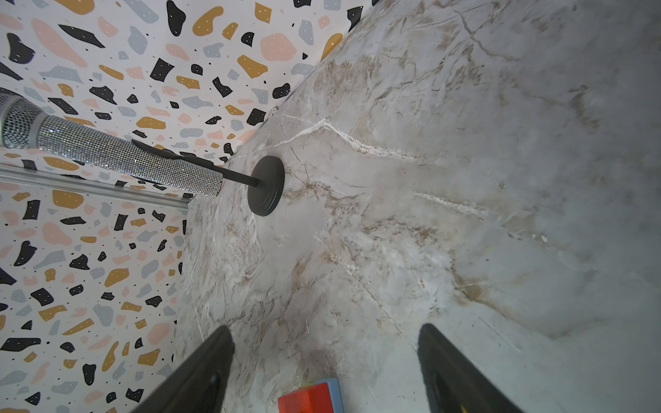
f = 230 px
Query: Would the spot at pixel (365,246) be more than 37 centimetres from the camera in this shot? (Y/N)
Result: N.
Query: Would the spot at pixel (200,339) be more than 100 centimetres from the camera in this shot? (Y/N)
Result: N.
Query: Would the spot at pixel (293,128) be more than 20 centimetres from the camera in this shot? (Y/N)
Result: Y.
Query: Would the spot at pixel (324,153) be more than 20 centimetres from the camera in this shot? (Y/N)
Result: Y.
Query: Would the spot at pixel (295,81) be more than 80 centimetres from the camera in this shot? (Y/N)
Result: N.
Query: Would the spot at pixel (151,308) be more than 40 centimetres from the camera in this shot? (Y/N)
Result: Y.
